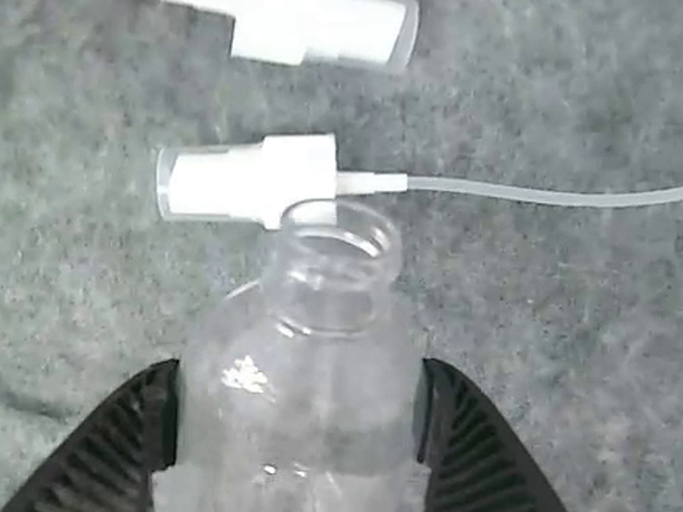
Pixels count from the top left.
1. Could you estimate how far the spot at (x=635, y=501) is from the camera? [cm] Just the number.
20
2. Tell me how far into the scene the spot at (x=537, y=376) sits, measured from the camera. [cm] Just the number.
20
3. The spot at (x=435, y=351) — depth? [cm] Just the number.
19
